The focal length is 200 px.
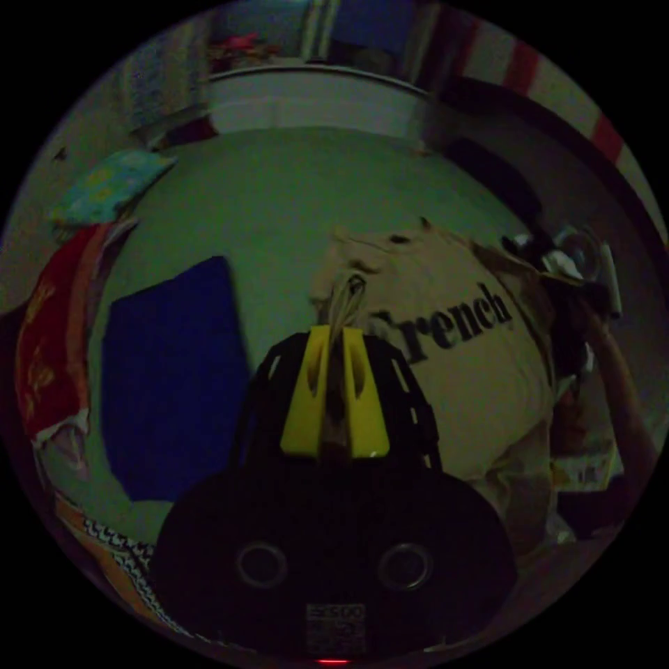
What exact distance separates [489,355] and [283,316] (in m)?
0.42

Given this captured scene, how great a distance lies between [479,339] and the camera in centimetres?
35.8

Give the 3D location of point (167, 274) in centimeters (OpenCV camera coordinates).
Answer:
(-33.7, -13.4, 28.9)

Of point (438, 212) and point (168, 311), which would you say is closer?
point (168, 311)

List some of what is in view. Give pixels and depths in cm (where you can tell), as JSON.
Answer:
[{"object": "patterned pillow", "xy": [111, 185]}, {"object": "skin-colored short-sleeve shirt", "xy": [460, 362], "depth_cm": 33.5}, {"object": "dark blue folded garment", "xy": [175, 376], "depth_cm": 22.0}, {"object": "green bed sheet", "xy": [293, 202], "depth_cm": 39.7}]

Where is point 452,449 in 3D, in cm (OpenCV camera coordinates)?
(20.6, 19.3, 28.3)

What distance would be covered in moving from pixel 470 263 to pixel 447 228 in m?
0.13

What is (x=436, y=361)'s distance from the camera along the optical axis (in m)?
0.33

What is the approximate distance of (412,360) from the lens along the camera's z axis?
321 millimetres

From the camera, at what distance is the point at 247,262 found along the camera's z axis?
31.6 centimetres

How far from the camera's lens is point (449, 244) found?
440 millimetres

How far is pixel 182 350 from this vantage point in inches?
9.11

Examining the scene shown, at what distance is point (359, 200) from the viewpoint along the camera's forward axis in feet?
1.44

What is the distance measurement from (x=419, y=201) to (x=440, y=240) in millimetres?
191

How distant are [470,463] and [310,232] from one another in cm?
55.2

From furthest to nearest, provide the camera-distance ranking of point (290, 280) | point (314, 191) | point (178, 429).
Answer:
1. point (314, 191)
2. point (290, 280)
3. point (178, 429)

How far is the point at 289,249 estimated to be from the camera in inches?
13.30

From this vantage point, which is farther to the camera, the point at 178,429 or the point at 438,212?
the point at 438,212
